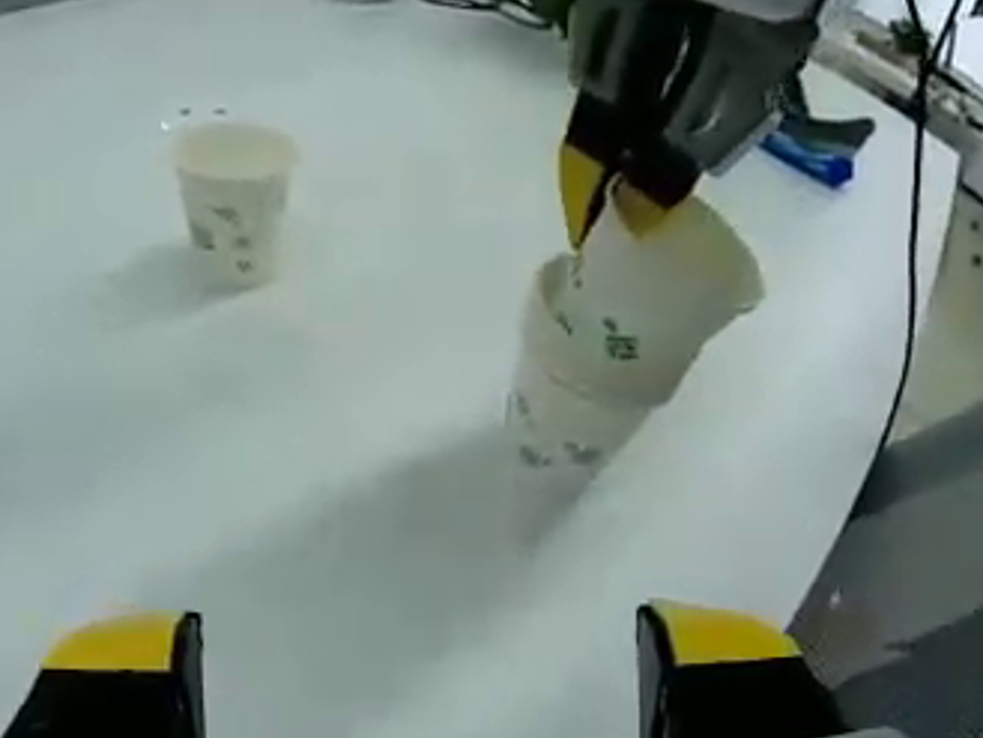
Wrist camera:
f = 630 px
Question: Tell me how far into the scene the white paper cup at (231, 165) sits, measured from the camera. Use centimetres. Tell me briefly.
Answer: 34cm from the camera.

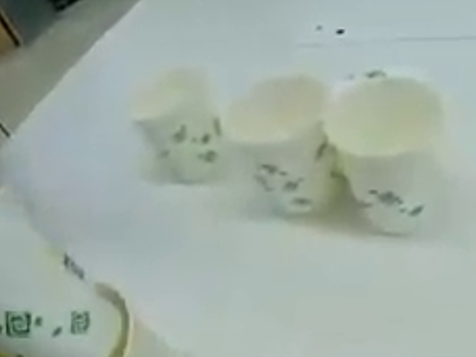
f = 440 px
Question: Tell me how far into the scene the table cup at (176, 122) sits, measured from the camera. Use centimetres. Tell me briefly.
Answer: 34cm from the camera.

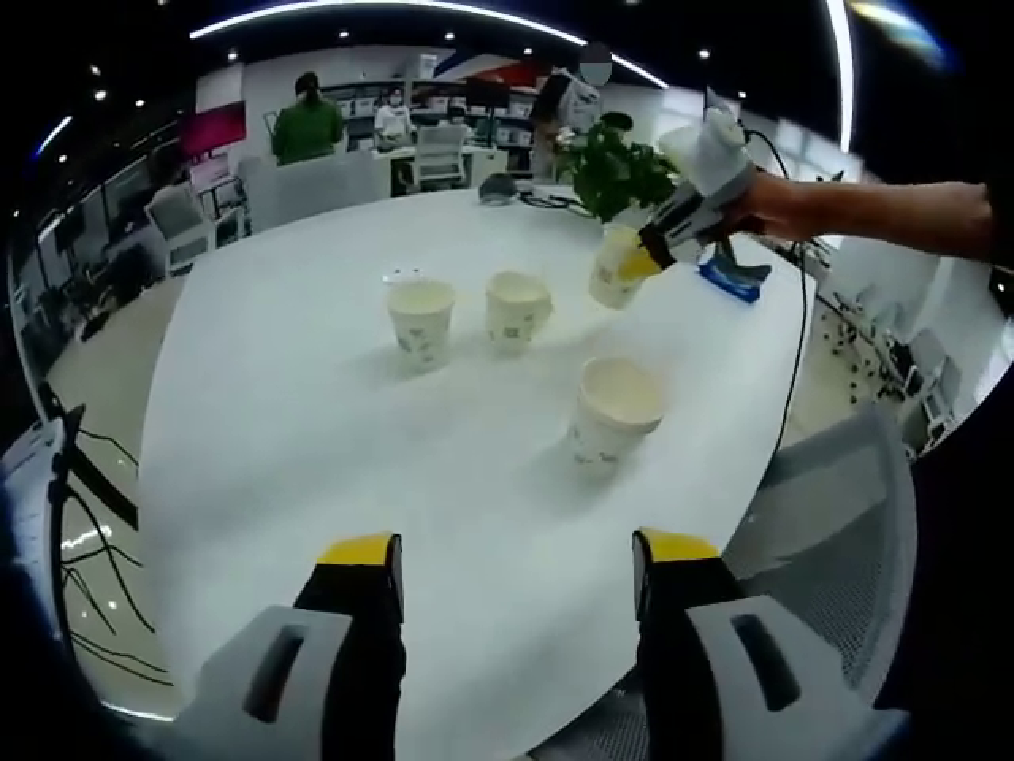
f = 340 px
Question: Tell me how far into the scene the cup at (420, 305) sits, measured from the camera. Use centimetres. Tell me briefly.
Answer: 34cm from the camera.

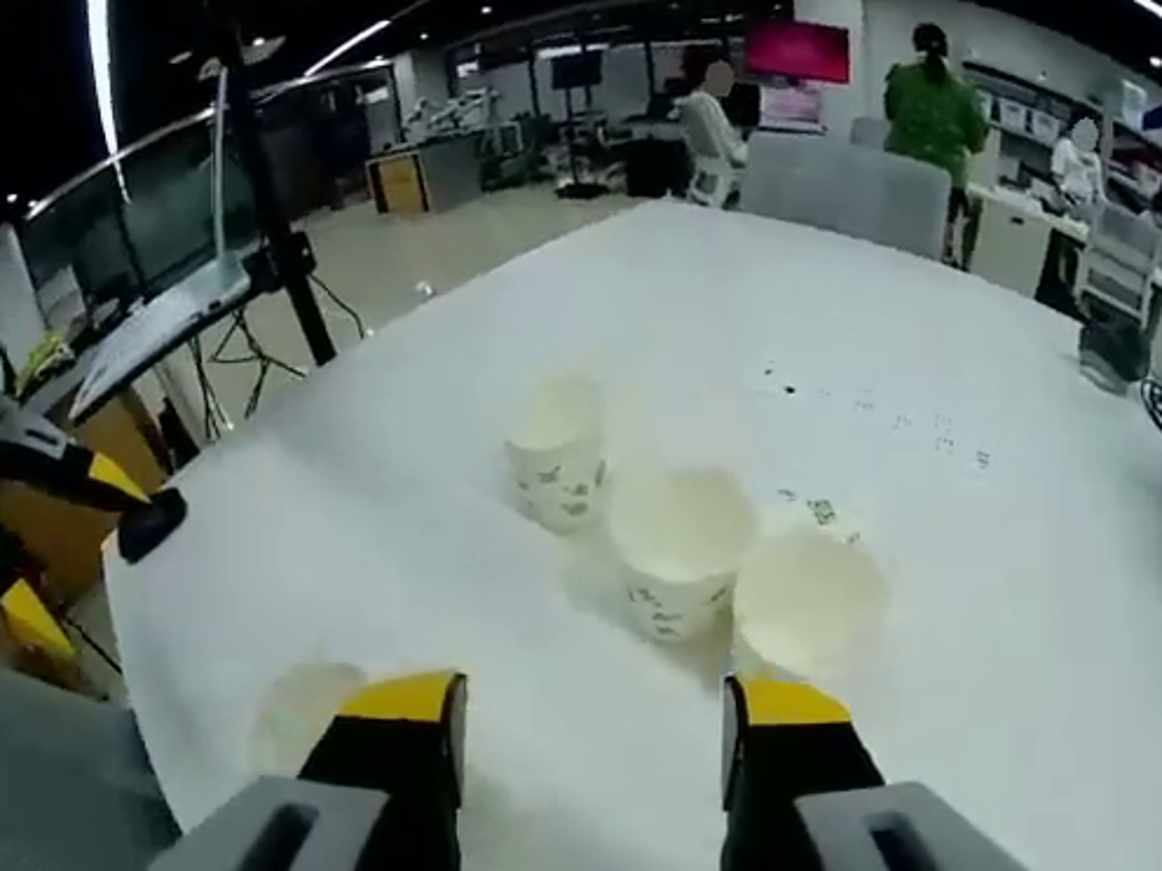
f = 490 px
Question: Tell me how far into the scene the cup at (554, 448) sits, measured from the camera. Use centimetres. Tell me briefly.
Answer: 28cm from the camera.

